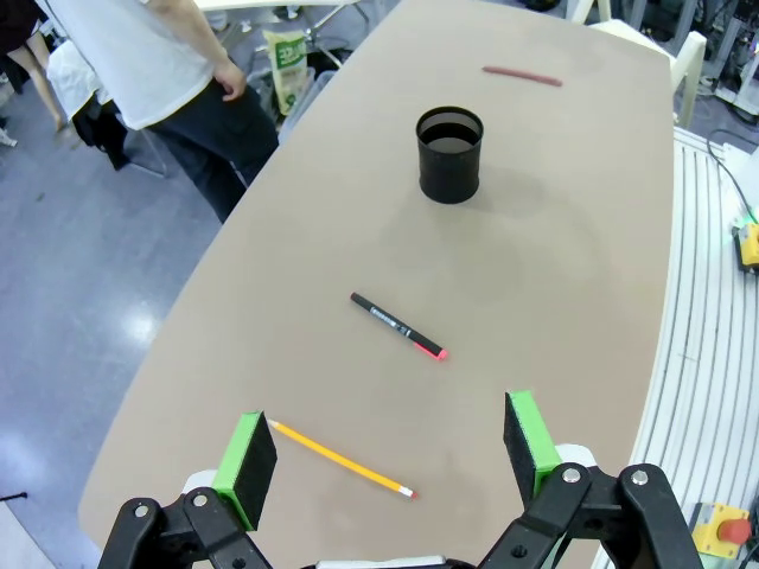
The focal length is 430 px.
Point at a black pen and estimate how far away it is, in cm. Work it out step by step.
Pixel: (425, 344)
Edge pixels: (351, 295), (445, 357)
Apparent size = √((445 - 351)² + (357 - 295)²) = 113 px
Real size ≈ 13.4 cm
Depth = focal length × real size / apparent size = 430 × 13.4 / 113 = 51.0 cm
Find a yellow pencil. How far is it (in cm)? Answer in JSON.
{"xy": [338, 459], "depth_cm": 43.6}
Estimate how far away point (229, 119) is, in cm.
107.0
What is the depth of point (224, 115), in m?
1.051
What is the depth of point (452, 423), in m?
0.444
